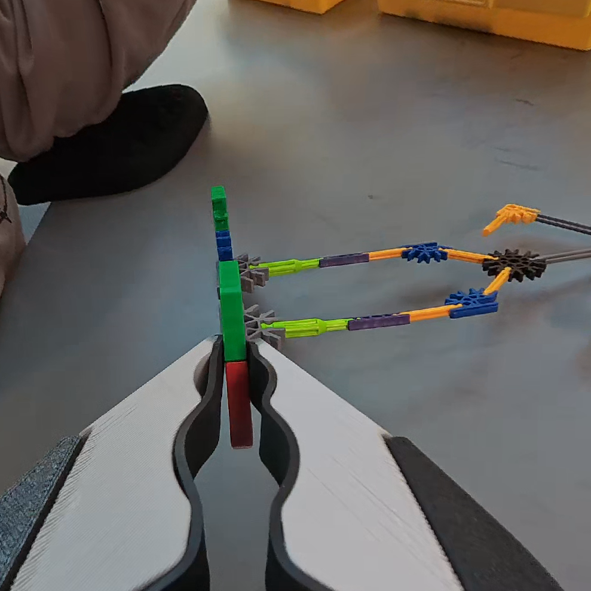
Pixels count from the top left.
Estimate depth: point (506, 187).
27.7 centimetres
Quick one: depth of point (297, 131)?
37.6 centimetres
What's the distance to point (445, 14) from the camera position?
39.9 centimetres
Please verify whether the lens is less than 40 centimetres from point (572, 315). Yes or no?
yes
